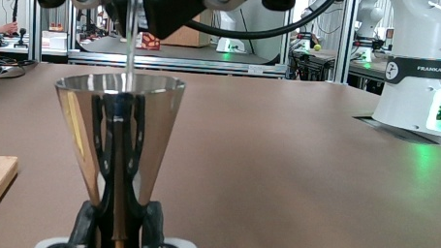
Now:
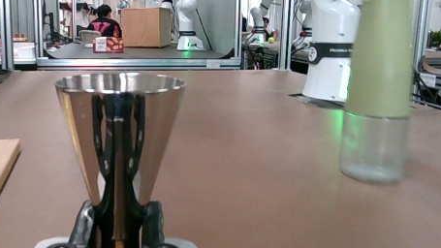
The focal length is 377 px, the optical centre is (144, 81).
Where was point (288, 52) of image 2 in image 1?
[346, 64]
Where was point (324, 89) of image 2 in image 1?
[404, 116]
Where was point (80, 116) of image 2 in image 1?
moved
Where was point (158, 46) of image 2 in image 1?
[196, 45]
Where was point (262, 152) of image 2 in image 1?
[338, 206]
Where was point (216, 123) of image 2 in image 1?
[269, 151]
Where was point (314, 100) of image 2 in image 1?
[388, 127]
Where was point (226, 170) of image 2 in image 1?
[292, 236]
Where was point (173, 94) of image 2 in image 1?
moved
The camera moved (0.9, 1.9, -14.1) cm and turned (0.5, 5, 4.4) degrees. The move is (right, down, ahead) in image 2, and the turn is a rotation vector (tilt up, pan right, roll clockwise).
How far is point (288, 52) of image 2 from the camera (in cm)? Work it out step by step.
In image 1: (346, 64)
Lens distortion: small
With the camera's turn undone = (346, 64) rotated by (-0.5, -5, -4.4) degrees = (304, 54)
Disparity in x = 304 - 288 = 16 px
Pixels from centre = 304 - 144 = 160 px
Depth = (focal length * move right - pixels from centre * move ahead) / disparity = (377 * 0.9 - 160 * (-14.1)) / 16 = (339.3 - (-2256)) / 16 = 2595.3 / 16 = 162.2 cm
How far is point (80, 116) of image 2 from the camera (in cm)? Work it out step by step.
In image 1: it moved, so can't triangulate
Estimated depth ≈ 11.9 cm
